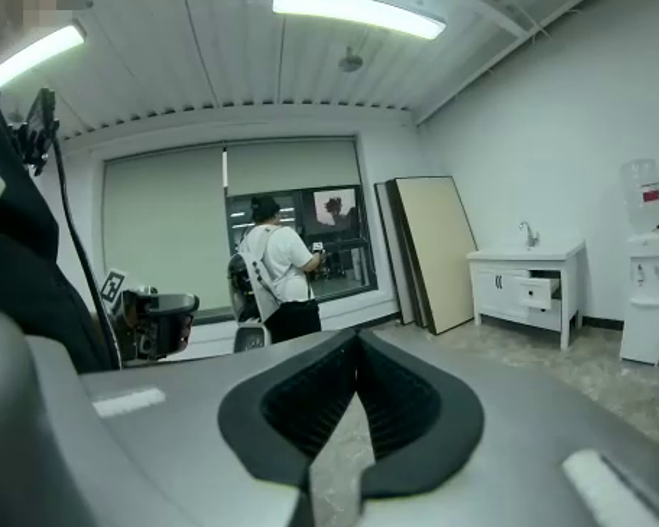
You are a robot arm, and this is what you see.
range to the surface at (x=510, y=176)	1.73 metres.
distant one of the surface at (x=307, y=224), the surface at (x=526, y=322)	The surface at (x=307, y=224).
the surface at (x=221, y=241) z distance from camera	2.65 metres.
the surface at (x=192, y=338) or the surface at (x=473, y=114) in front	The surface at (x=473, y=114).
